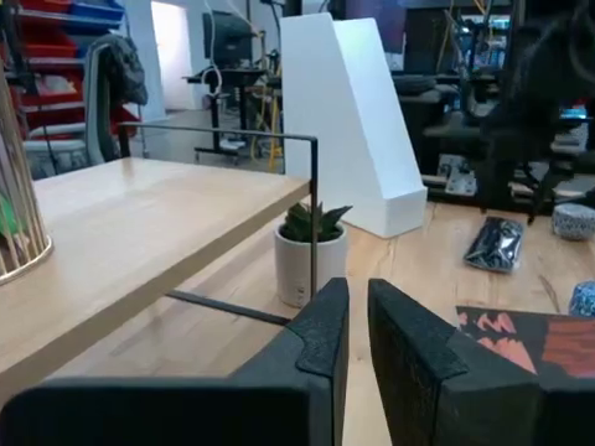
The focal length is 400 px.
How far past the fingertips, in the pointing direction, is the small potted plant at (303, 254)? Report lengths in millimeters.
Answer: 266 millimeters.
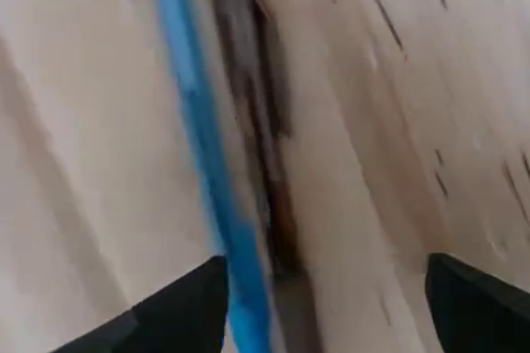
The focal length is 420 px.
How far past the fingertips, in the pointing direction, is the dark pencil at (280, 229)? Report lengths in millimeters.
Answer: 14 millimeters.
